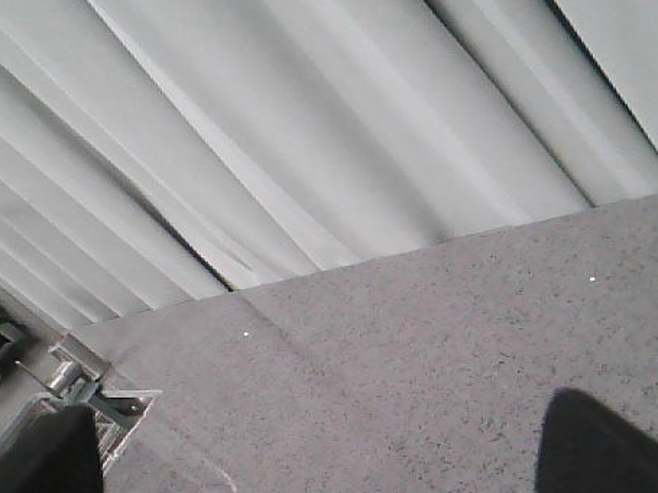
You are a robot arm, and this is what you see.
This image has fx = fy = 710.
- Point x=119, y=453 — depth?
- Point x=119, y=453 sits about 91.2cm away.
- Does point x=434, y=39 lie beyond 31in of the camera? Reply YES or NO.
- NO
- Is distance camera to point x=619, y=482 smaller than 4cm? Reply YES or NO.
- NO
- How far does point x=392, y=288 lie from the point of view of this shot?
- About 73.4cm.
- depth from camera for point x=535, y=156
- 59.9cm from the camera.
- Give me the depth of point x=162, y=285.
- 117.1cm, roughly.
